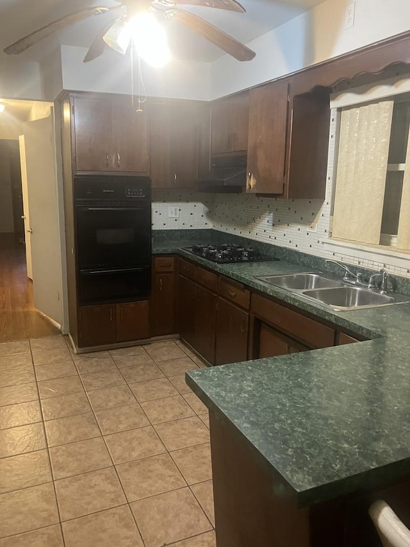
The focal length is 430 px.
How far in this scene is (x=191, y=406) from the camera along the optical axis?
304 cm

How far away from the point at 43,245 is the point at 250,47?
9.18 feet

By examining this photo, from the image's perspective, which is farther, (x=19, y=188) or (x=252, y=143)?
(x=19, y=188)

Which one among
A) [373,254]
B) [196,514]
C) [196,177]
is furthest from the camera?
[196,177]

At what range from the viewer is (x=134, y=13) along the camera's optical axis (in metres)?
1.81

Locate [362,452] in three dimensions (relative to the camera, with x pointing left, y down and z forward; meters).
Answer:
(-0.37, 0.42, 1.02)

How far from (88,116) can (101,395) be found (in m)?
2.20

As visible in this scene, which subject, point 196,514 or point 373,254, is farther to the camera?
point 373,254

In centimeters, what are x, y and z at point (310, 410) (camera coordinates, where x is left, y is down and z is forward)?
(-29, 38, 121)

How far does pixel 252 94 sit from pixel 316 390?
8.06 ft

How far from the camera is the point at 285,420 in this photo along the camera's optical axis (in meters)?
1.16

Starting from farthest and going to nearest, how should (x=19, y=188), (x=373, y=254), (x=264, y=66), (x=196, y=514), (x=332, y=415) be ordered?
(x=19, y=188), (x=264, y=66), (x=373, y=254), (x=196, y=514), (x=332, y=415)

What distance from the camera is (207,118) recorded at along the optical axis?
395cm

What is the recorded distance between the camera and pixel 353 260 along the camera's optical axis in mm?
2777

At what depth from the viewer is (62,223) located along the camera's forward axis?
4.19m

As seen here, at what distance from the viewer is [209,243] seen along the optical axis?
442cm

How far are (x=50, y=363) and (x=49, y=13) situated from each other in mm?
2592

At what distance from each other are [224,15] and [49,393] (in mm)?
2803

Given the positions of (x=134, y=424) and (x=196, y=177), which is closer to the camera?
(x=134, y=424)

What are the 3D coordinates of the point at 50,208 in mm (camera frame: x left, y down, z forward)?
(1517, -643, 4281)

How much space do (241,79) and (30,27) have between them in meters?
1.53

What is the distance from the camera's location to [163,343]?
13.7ft

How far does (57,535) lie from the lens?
1.92 meters
